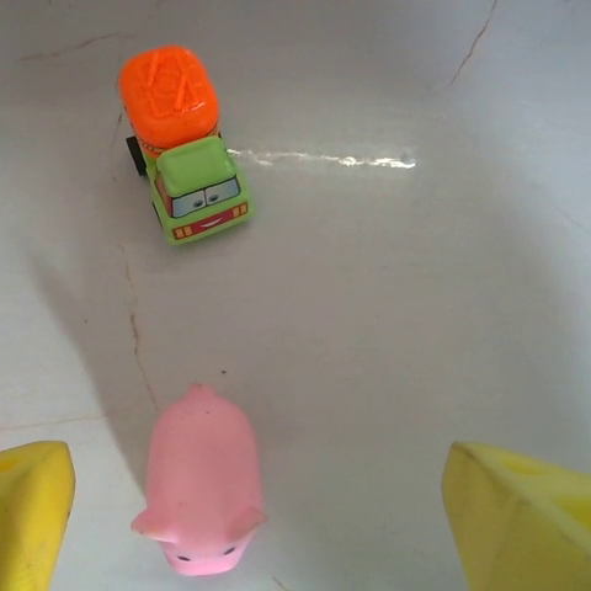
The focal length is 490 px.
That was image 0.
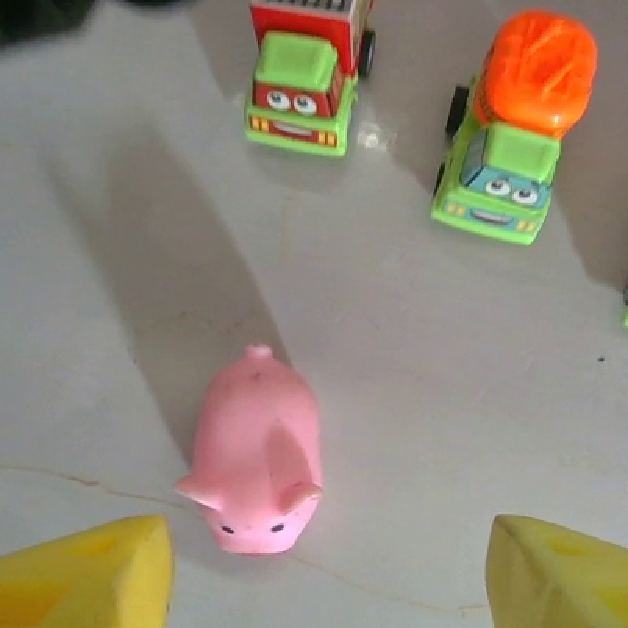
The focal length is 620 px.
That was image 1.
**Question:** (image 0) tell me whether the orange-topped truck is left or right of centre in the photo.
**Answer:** left

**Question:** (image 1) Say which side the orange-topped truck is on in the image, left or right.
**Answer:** right

